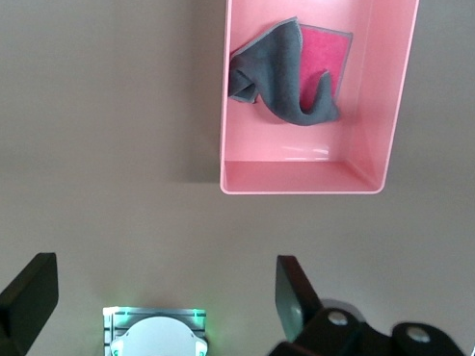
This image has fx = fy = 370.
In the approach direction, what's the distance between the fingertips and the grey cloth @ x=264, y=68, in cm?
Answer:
About 40.6 cm, forward only.
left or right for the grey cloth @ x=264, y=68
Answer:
Right for the grey cloth @ x=264, y=68.
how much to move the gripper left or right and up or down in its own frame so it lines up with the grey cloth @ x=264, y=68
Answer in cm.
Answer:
Move 11.8 cm to the right and 10.3 cm up.
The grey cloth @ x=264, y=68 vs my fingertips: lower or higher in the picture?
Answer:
The grey cloth @ x=264, y=68 is higher in the picture.
